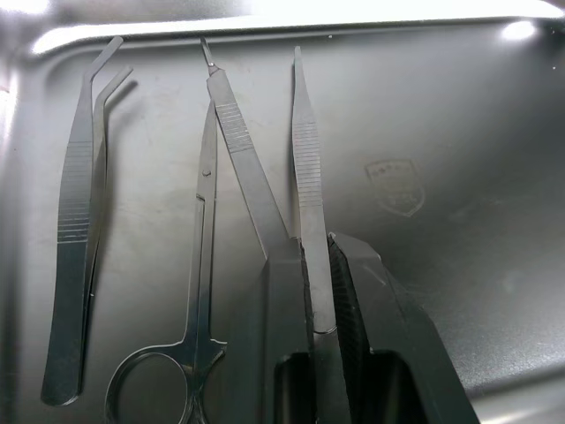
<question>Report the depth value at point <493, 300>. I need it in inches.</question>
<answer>4.2 inches</answer>
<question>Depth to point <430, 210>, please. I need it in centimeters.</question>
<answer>12.0 centimeters</answer>
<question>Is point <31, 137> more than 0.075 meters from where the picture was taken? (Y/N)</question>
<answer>Y</answer>
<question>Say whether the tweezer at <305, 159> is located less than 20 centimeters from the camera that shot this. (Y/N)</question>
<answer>Y</answer>
